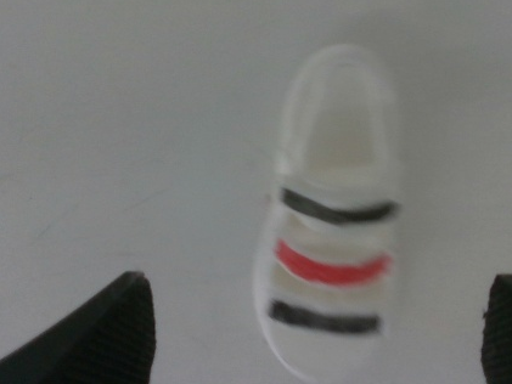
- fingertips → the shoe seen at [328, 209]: 9.0 cm
